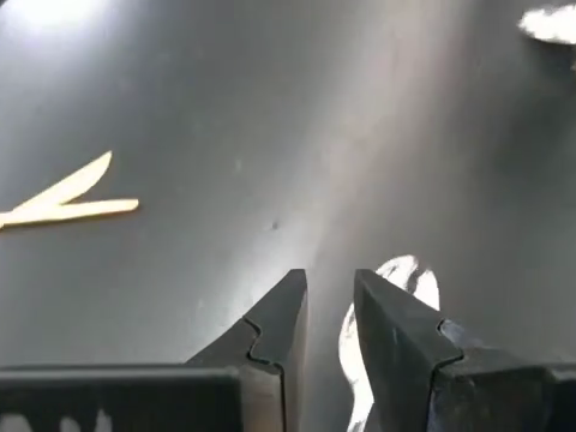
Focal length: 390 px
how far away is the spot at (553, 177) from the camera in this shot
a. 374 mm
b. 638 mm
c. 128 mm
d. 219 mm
d

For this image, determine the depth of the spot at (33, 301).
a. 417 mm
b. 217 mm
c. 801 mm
b

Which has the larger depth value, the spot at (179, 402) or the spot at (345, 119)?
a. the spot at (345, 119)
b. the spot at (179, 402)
a

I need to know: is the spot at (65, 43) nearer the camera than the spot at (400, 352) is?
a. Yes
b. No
b

